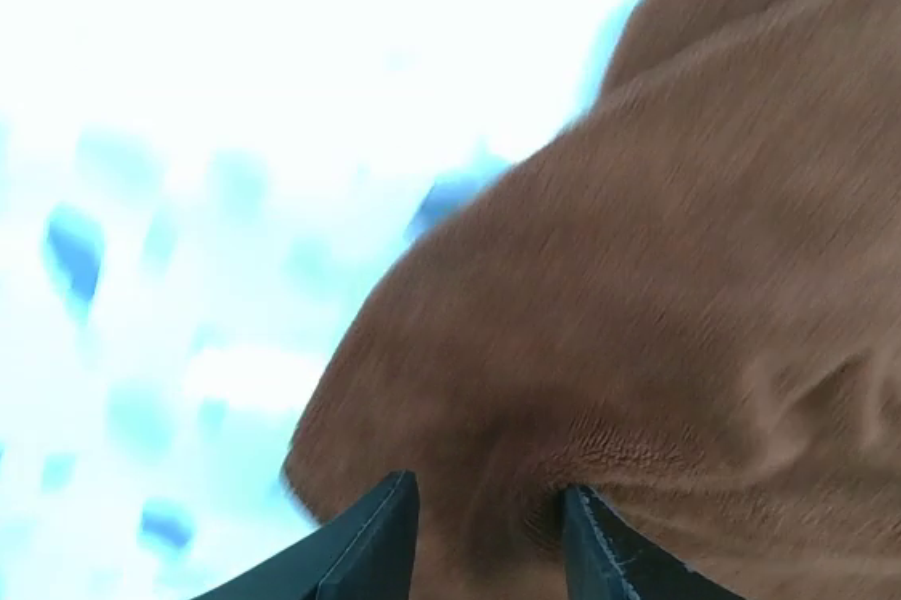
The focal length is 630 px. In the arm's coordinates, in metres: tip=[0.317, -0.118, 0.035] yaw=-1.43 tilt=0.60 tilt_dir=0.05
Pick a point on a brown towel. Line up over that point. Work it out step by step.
Brown towel: at (733, 310)
Where the gripper would land: (486, 476)
Gap right in the picture: about 0.055 m
Gap up in the picture: about 0.043 m
Picture right, in the arm's axes = (cos(yaw), sin(yaw)) = (cos(-1.43), sin(-1.43)) = (0.140, -0.990)
Picture up, in the arm's axes = (-sin(yaw), cos(yaw)) = (0.990, 0.140)
Move = gap right * picture right + gap up * picture up = 0.055 * (0.140, -0.990) + 0.043 * (0.990, 0.140) = (0.050, -0.048) m
Target = tip + move = (0.317, -0.118) + (0.050, -0.048) = (0.367, -0.166) m
Length of the move = sqrt(0.050^2 + (-0.048)^2) = 0.069 m
Lined up to begin with (within 0.02 m)? 0.069 >= 0.02, so no
